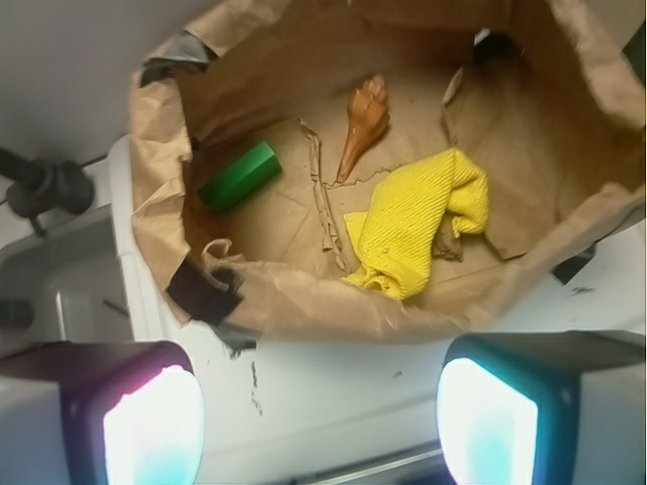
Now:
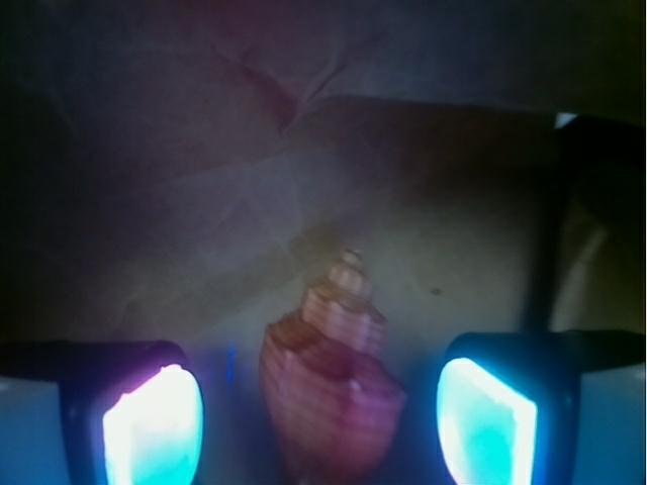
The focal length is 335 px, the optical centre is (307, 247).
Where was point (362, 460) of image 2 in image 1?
[370, 121]
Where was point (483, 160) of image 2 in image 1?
[439, 54]
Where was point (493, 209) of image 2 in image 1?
[441, 73]
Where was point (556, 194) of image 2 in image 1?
[469, 69]
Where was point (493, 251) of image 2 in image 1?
[438, 88]
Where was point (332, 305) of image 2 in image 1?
[370, 82]
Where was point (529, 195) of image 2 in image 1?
[457, 69]
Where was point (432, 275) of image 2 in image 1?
[412, 93]
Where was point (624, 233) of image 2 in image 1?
[496, 86]
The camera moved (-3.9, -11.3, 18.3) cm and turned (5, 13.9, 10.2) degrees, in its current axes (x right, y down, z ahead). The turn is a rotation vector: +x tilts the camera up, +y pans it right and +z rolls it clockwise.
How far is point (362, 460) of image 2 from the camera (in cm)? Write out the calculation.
Same point in image 1: (370, 121)
Lens distortion: too large to triangulate
Estimated depth: about 6.4 cm
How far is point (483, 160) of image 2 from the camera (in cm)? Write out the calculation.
Same point in image 1: (439, 54)
Lens distortion: too large to triangulate
Estimated depth: about 9.6 cm
